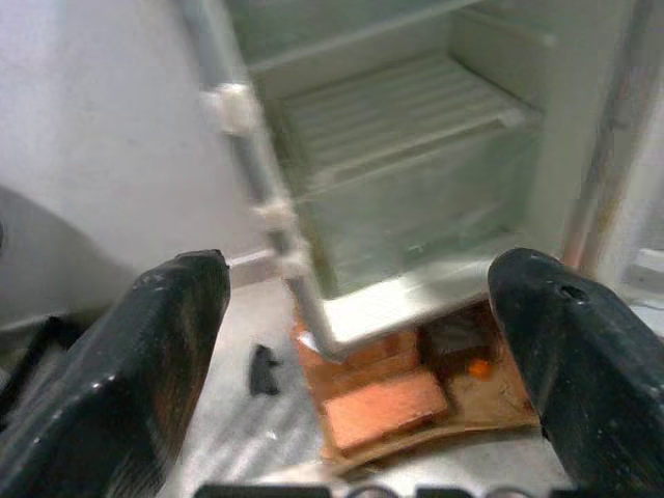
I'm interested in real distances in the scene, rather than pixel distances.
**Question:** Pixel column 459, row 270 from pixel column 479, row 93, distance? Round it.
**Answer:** 0.28 m.

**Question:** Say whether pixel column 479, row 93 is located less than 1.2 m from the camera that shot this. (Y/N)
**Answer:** Y.

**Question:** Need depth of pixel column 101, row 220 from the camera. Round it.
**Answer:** 0.91 m.

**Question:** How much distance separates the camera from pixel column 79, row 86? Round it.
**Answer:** 0.75 m.

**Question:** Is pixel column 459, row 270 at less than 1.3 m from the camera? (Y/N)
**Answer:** Y.

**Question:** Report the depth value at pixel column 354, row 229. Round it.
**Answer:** 0.63 m.

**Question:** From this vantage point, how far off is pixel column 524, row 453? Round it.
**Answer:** 0.72 m.

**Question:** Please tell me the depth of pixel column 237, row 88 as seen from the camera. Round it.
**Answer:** 0.36 m.

